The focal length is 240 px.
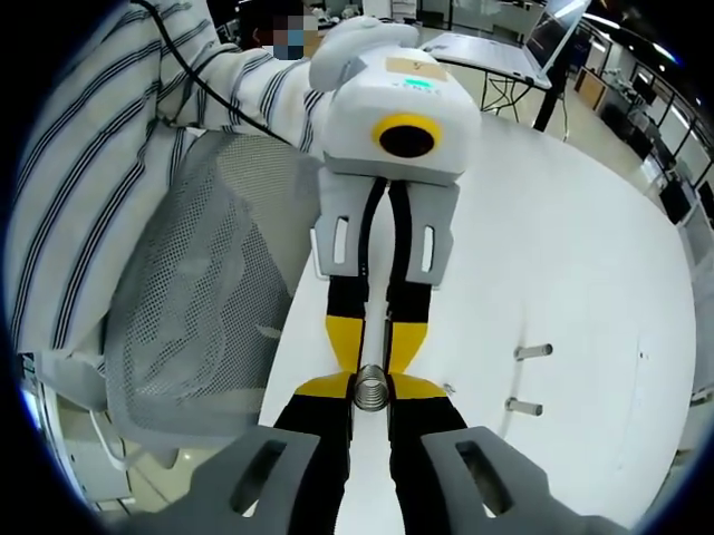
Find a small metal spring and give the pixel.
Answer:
(372, 389)

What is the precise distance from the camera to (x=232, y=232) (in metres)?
0.239

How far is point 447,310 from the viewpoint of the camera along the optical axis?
0.247 metres

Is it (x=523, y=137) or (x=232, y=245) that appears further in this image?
(x=523, y=137)

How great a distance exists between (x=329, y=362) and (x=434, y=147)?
0.221 meters

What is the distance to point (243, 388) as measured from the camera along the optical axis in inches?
9.31

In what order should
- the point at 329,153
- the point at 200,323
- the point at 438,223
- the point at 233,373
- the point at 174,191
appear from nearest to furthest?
the point at 329,153
the point at 438,223
the point at 174,191
the point at 200,323
the point at 233,373

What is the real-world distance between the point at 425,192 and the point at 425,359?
171 mm

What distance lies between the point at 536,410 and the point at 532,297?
0.146 m

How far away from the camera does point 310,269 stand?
0.924ft

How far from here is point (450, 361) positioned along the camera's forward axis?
0.225 metres

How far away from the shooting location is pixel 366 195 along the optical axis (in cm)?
13.1

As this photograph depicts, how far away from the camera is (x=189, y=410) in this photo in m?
0.160

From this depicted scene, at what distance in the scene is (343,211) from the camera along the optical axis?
0.130 metres

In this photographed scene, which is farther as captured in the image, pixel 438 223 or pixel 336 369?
pixel 336 369

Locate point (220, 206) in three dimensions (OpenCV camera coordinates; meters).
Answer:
(-0.164, -0.073, 0.222)

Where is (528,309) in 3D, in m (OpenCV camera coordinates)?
(0.196, 0.046, 0.236)

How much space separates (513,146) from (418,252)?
412mm

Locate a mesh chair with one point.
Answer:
(190, 334)
